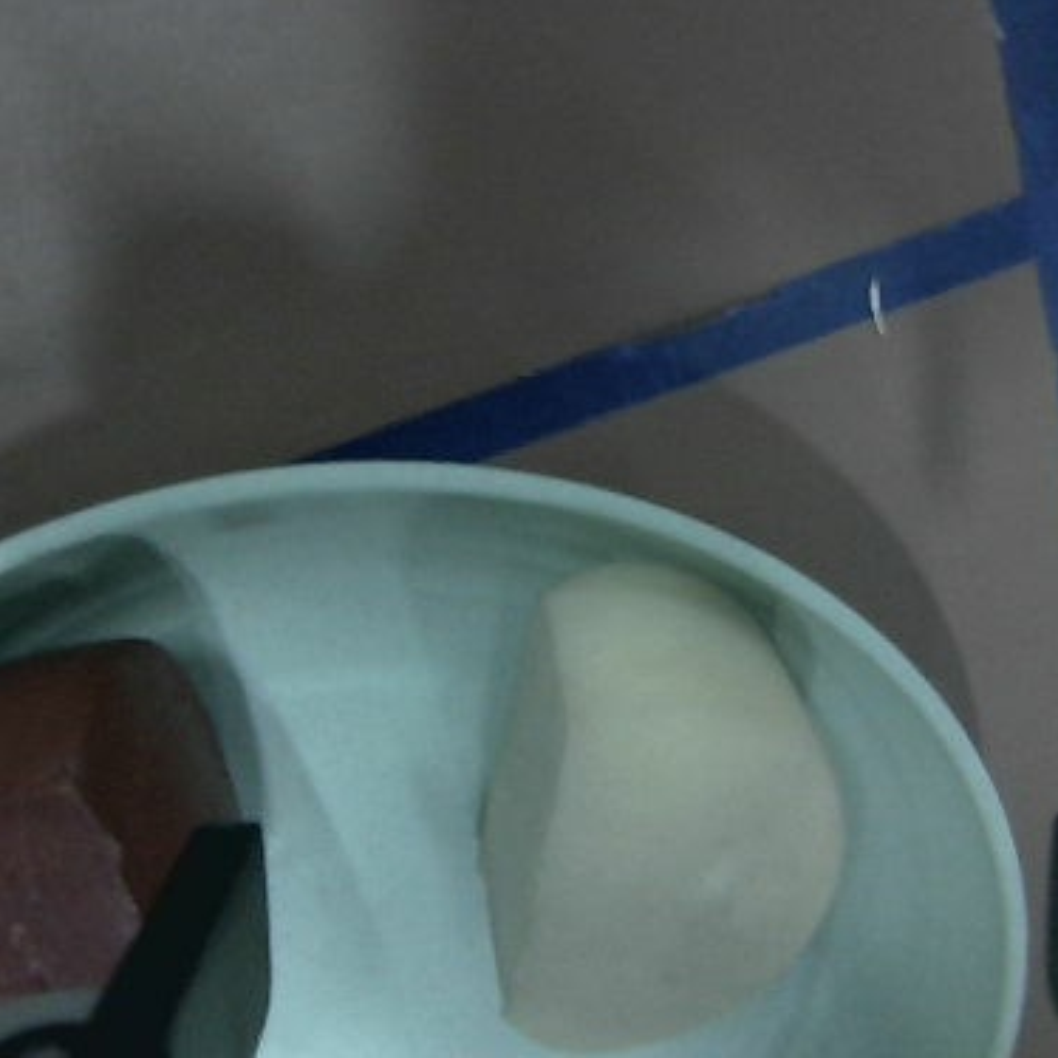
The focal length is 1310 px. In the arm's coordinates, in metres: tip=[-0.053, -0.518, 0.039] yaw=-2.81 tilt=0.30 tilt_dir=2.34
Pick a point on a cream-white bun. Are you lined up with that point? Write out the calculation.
Cream-white bun: at (657, 790)
Spot straight below the gripper: (649, 853)
Error right in the picture ≈ 0.001 m
Error up in the picture ≈ 0.009 m
Picture right, in the arm's axes = (cos(yaw), sin(yaw)) = (cos(-2.81), sin(-2.81)) = (-0.946, -0.326)
Picture up, in the arm's axes = (-sin(yaw), cos(yaw)) = (0.326, -0.946)
Move = error right × picture right + error up × picture up = 0.001 × (-0.946, -0.326) + 0.009 × (0.326, -0.946) = (0.002, -0.009) m
Goal = tip + move = (-0.053, -0.518) + (0.002, -0.009) = (-0.051, -0.527) m
Distance to move = √(0.002² + (-0.009)²) = 0.009 m
Lined up (within 0.02 m)? 0.009 < 0.02, so yes
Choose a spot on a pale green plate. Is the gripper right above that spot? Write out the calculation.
Pale green plate: at (369, 581)
Spot straight below the gripper: (649, 853)
Error right in the picture ≈ -0.033 m
Error up in the picture ≈ 0.021 m
Picture right, in the arm's axes = (cos(yaw), sin(yaw)) = (cos(-2.81), sin(-2.81)) = (-0.946, -0.326)
Picture up, in the arm's axes = (-sin(yaw), cos(yaw)) = (0.326, -0.946)
Move = error right × picture right + error up × picture up = -0.033 × (-0.946, -0.326) + 0.021 × (0.326, -0.946) = (0.038, -0.009) m
Goal = tip + move = (-0.053, -0.518) + (0.038, -0.009) = (-0.015, -0.527) m
Distance to move = √(0.038² + (-0.009)²) = 0.039 m
Lined up (within 0.02 m)? 0.039 ≥ 0.02, so no
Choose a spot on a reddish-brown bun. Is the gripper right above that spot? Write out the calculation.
Reddish-brown bun: at (29, 833)
Spot straight below the gripper: (649, 853)
Error right in the picture ≈ -0.071 m
Error up in the picture ≈ 0.013 m
Picture right, in the arm's axes = (cos(yaw), sin(yaw)) = (cos(-2.81), sin(-2.81)) = (-0.946, -0.326)
Picture up, in the arm's axes = (-sin(yaw), cos(yaw)) = (0.326, -0.946)
Move = error right × picture right + error up × picture up = -0.071 × (-0.946, -0.326) + 0.013 × (0.326, -0.946) = (0.071, 0.011) m
Goal = tip + move = (-0.053, -0.518) + (0.071, 0.011) = (0.018, -0.507) m
Distance to move = √(0.071² + 0.011²) = 0.072 m
Lined up (within 0.02 m)? 0.072 ≥ 0.02, so no
